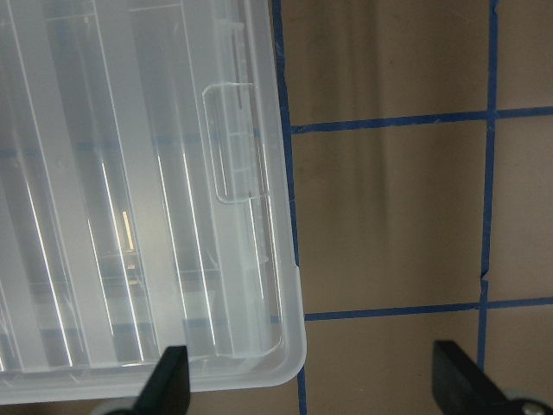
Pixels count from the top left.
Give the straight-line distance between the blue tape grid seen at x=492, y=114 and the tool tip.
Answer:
Around 0.416 meters.
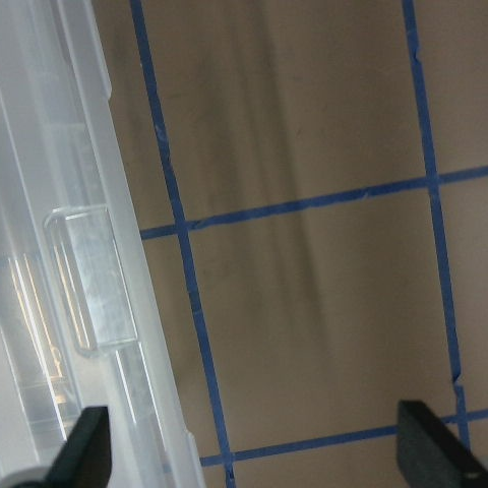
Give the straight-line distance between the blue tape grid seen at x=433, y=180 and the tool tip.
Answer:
Around 0.355 meters.
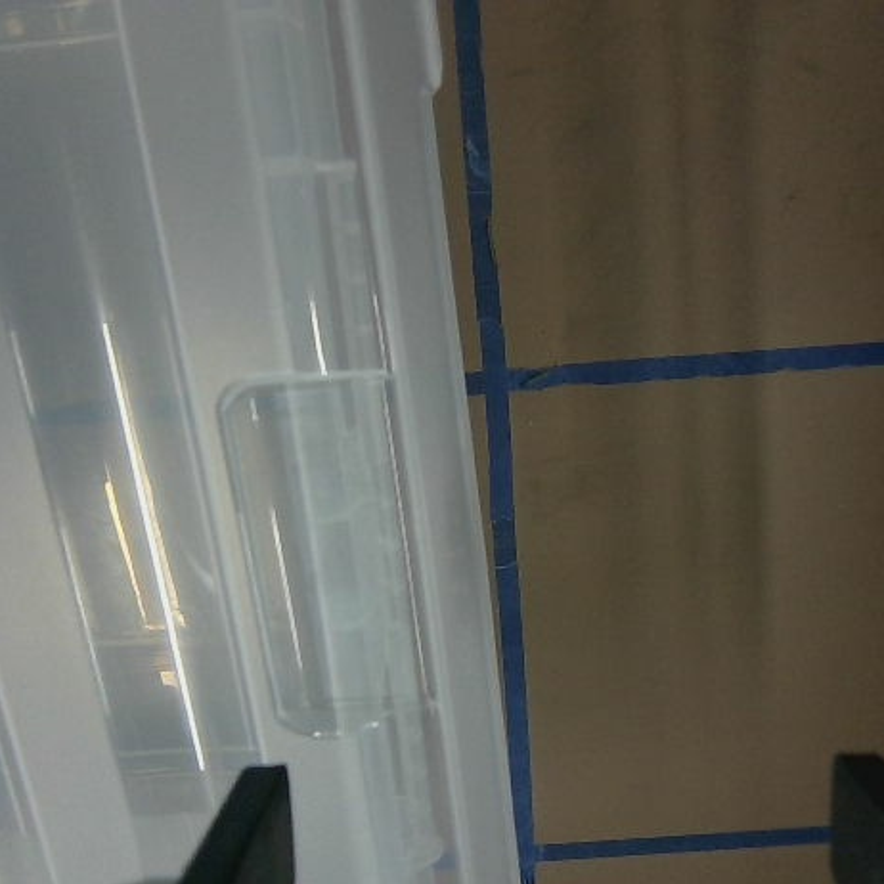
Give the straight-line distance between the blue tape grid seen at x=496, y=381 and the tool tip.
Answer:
Around 0.232 meters.
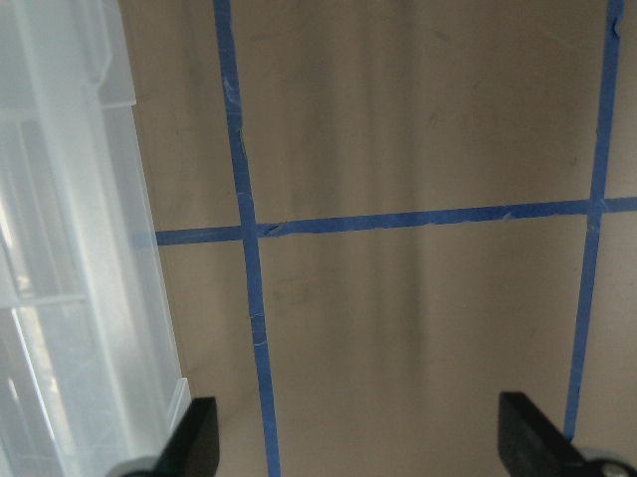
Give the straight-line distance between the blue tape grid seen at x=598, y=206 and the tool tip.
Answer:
Around 0.250 meters.
